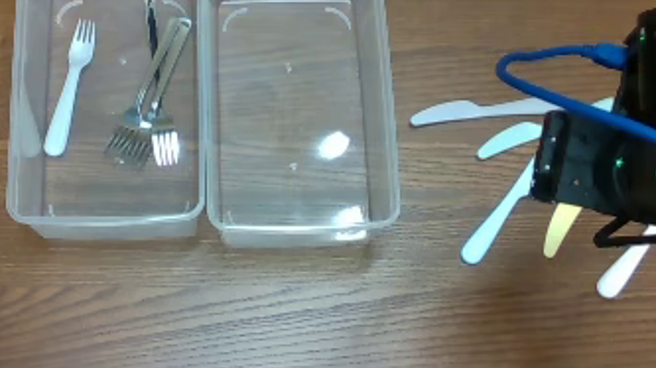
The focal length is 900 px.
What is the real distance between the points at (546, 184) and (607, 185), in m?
0.05
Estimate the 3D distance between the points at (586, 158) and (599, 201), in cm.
3.2
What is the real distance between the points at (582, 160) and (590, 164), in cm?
0.6
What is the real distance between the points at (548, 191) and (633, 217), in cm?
6.0
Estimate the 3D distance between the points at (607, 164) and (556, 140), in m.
0.05
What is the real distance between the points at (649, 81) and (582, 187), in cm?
10.9
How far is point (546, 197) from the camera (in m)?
0.66
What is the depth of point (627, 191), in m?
0.58
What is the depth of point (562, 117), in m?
0.65
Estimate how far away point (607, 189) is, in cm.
61.0
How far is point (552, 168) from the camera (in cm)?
64.8
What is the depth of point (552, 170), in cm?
64.8
